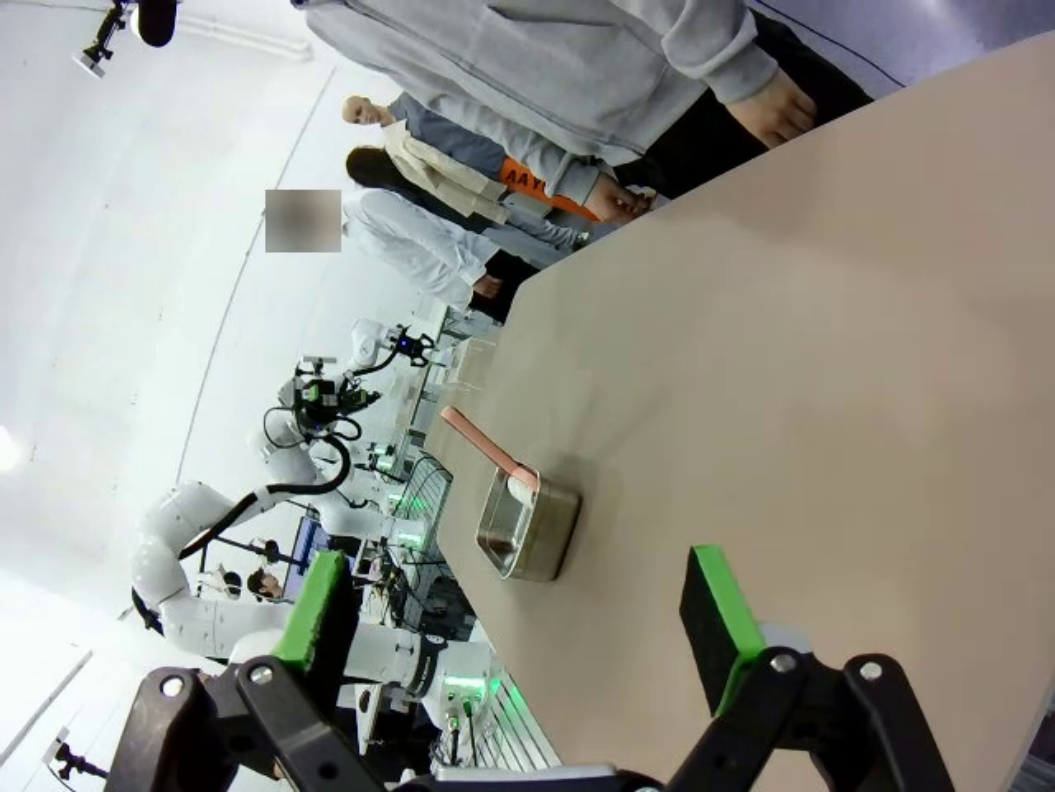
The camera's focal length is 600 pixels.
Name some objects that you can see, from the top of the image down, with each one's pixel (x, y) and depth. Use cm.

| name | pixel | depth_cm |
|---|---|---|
| pink handled utensil | [450, 414] | 68.0 |
| rectangular metal container | [521, 542] | 60.5 |

